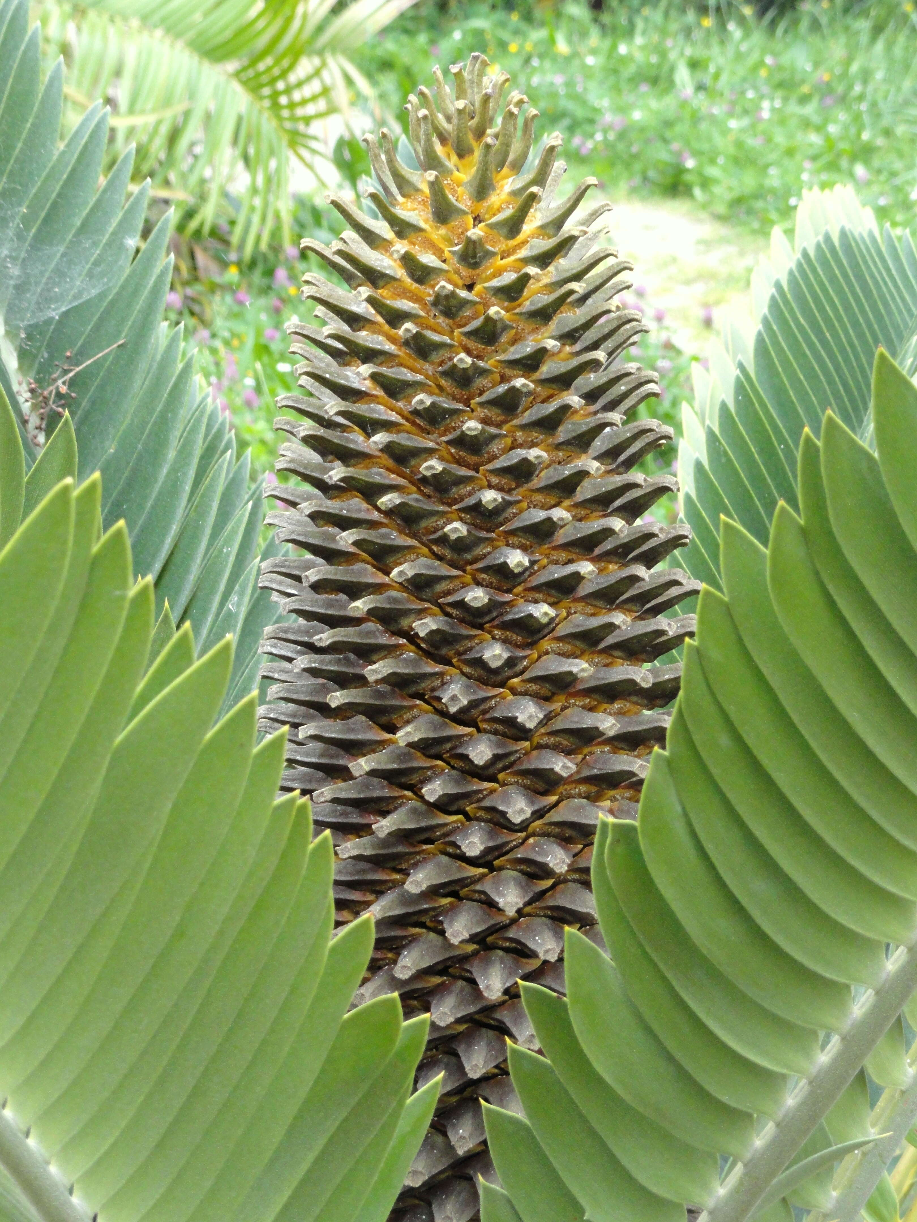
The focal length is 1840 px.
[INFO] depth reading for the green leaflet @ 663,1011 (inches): 23.7
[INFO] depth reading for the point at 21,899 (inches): 20.4
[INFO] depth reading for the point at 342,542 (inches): 27.3
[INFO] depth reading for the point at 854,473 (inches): 22.1
